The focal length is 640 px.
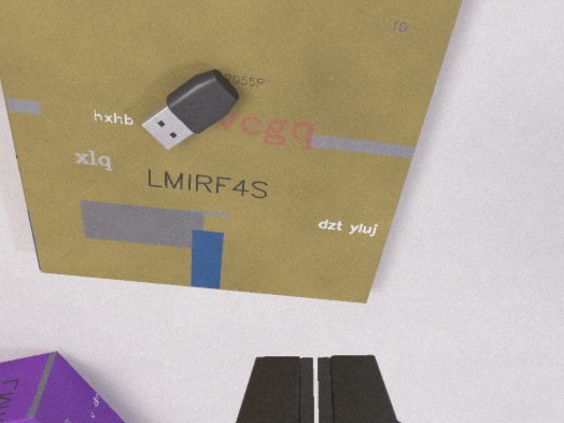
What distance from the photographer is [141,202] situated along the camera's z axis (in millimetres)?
233

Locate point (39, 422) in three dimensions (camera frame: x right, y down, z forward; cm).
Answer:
(-10.8, 9.4, 28.5)

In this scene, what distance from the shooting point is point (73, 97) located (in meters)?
0.20

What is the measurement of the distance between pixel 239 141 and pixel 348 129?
0.04 metres

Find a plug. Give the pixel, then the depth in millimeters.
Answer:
(192, 108), 197 millimeters

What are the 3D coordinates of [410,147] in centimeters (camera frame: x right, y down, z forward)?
(4.3, -2.1, 21.3)

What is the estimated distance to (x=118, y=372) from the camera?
12.67 inches

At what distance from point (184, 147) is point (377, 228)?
3.02 inches

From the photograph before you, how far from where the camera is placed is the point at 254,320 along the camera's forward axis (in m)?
0.29

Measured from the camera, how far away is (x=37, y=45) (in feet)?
0.63

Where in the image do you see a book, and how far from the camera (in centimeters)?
(291, 132), 21.1 centimeters

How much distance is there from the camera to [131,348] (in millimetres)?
308

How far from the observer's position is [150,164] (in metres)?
0.22

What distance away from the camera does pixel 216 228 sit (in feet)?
0.79
